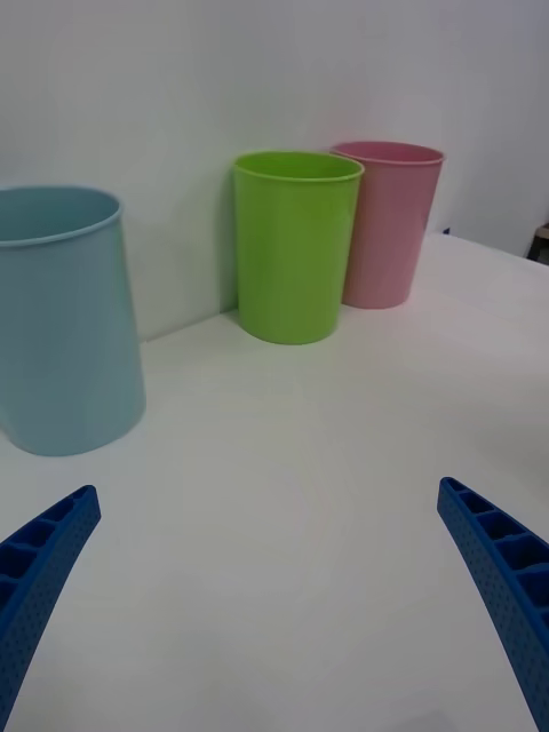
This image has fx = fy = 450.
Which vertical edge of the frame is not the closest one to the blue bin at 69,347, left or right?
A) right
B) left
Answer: A) right
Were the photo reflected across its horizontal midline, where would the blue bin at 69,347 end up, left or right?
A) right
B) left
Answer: B) left
